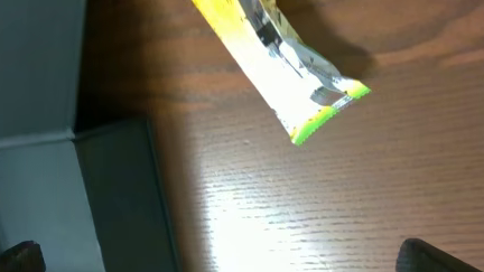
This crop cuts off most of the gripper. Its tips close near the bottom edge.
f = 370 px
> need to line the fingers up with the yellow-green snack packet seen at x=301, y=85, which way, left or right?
Right.
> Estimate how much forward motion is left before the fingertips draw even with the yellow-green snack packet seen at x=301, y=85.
0.120 metres.
